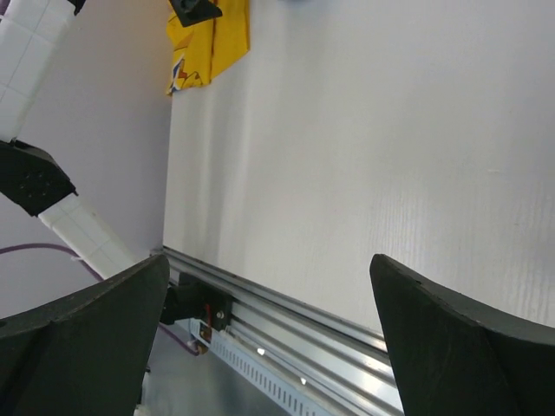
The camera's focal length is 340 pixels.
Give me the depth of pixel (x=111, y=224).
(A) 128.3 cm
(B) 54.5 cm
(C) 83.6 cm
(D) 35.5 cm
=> C
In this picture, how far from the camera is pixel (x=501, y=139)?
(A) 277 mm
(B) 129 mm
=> A
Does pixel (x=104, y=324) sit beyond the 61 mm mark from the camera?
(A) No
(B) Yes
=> B
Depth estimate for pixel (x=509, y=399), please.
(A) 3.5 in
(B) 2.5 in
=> B
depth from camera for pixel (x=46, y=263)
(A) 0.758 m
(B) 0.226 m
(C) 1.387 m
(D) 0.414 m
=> A
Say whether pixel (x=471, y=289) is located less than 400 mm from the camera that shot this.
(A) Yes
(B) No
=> A
